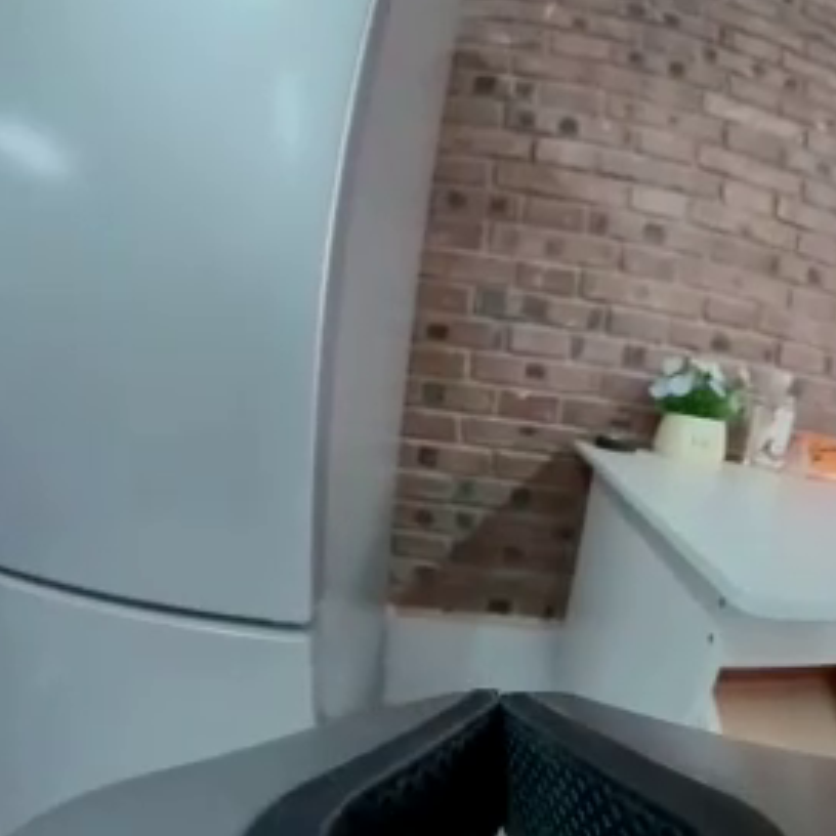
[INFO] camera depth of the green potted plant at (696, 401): 75.6 cm
